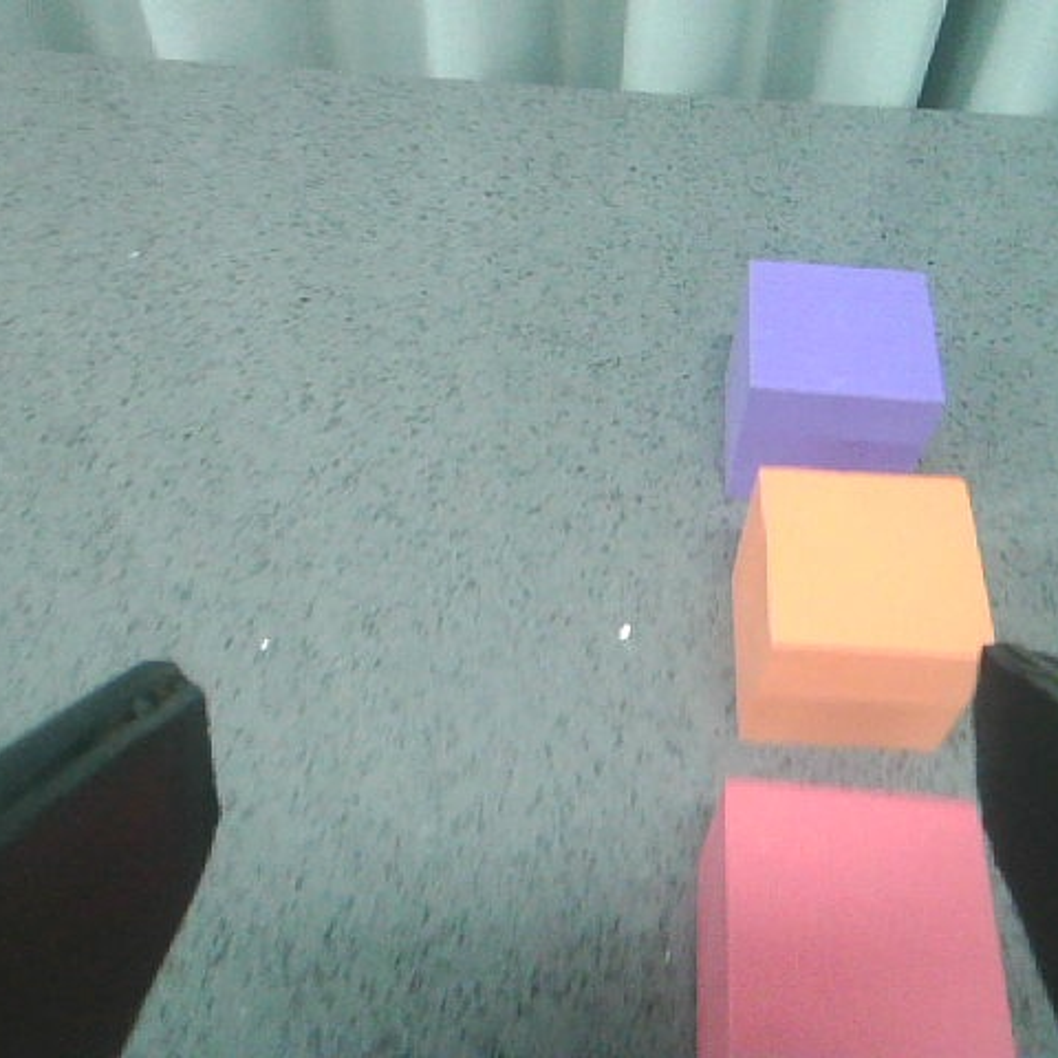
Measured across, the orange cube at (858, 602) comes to three inches.
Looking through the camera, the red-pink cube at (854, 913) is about nine inches away.
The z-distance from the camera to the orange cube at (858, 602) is eleven inches.
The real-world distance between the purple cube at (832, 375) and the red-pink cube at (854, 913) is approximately six inches.
